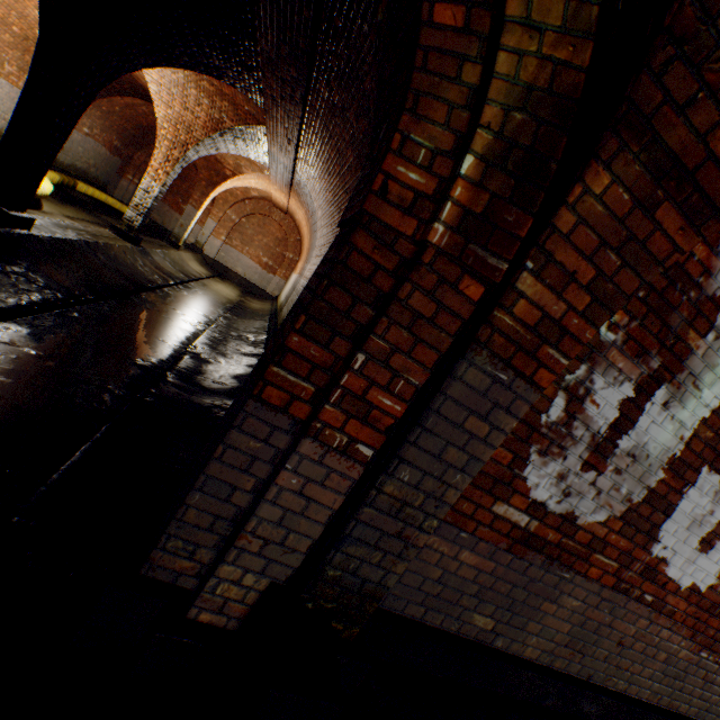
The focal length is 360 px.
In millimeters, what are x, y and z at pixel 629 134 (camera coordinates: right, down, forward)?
(1033, -865, 1381)

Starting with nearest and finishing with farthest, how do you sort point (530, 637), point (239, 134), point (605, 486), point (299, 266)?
point (605, 486) < point (530, 637) < point (239, 134) < point (299, 266)

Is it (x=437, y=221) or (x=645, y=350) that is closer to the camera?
(x=437, y=221)

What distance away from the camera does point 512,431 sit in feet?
6.69

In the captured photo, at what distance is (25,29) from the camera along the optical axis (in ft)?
30.8

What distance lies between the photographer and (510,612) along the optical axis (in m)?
2.41

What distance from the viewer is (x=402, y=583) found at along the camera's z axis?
2.15 metres

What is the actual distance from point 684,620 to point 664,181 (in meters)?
3.42

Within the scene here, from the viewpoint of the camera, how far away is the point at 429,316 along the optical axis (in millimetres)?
1648

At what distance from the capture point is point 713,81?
4.25 feet

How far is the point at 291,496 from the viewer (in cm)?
173

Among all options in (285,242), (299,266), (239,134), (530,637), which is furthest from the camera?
(285,242)

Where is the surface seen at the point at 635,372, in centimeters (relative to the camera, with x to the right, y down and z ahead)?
(162, 8, 212)

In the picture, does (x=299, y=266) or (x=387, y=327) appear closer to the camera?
(x=387, y=327)

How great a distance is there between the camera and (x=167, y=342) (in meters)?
6.50

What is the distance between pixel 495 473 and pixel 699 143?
68.2 inches

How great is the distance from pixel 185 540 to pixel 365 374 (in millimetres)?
1269

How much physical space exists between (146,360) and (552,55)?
5.72m

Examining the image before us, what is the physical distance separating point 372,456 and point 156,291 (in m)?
9.31

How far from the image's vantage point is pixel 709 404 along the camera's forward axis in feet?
7.63

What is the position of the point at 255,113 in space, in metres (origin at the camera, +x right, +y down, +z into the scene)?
(-2.37, -5.62, 8.20)

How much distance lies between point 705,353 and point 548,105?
1.83 meters

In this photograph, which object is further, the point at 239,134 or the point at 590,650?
the point at 239,134
